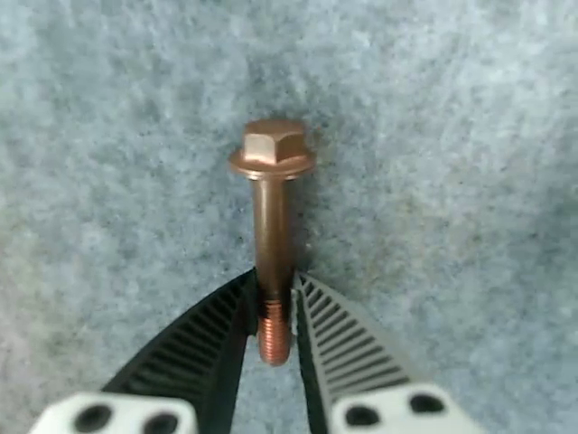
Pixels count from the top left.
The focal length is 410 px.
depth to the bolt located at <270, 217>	10 centimetres
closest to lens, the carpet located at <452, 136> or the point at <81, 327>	the carpet located at <452, 136>
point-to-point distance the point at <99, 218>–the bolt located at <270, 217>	5 centimetres
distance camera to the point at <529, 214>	11 centimetres
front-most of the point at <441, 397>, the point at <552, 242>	the point at <441, 397>
